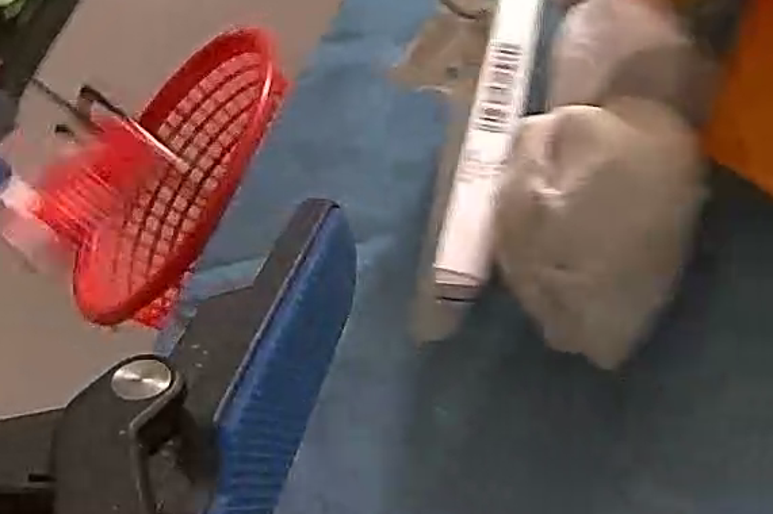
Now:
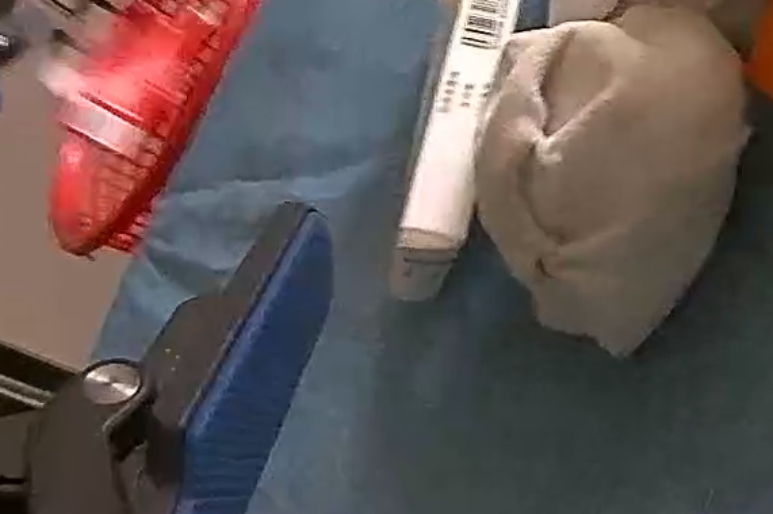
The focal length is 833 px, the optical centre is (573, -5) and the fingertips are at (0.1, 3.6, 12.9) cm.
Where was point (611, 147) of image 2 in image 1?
[603, 200]
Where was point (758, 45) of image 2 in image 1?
[712, 123]
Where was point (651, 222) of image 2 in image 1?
[634, 261]
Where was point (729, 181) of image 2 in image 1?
[693, 228]
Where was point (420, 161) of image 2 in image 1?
[445, 220]
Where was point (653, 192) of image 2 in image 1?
[635, 237]
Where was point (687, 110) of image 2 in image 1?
[659, 173]
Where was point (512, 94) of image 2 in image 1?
[523, 161]
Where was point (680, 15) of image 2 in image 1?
[651, 103]
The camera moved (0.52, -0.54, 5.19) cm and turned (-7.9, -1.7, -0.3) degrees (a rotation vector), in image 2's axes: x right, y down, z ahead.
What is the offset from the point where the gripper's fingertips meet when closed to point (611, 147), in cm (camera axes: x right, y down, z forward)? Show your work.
In image 1: (603, 200)
Lens distortion: small
With the camera's turn undone = (603, 200) rotated by (7.9, 1.7, 0.3) degrees = (626, 82)
Parallax in y = 82 - 147 = -65 px
Pixels from centre = 82 - (-5) = 87 px
Depth = (focal length × move down - pixels from centre × move ahead) / parallax = (833 × (-0.54) - 87 × 5.19) / (-65) = (-449.82 - 451.53) / (-65) = -901.35 / (-65) = 13.9 cm
Right of the camera = (x - centre x) × depth / focal length = (611 - 573) × 13.9 / 833 = 0.6 cm
Down from the camera = (y - centre y) × depth / focal length = (147 - (-5)) × 13.9 / 833 = 2.5 cm
Offset = (right, down, depth) - fingertips = (0.6, 2.5, 13.9) - (0.1, 3.6, 12.9) = (0.5, -1.1, 1.0) cm
Between the fingers? maybe
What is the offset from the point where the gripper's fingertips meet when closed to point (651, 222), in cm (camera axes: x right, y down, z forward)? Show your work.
In image 1: (634, 261)
Lens distortion: too large to triangulate
Depth by eye ≈ 15.0 cm
Right of the camera = (x - centre x) × depth / focal length = (651 - 573) × 15.0 / 833 = 1.4 cm
Down from the camera = (y - centre y) × depth / focal length = (222 - (-5)) × 15.0 / 833 = 4.1 cm
Offset = (right, down, depth) - fingertips = (1.4, 4.1, 15.0) - (0.1, 3.6, 12.9) = (1.3, 0.5, 2.1) cm
Between the fingers? no
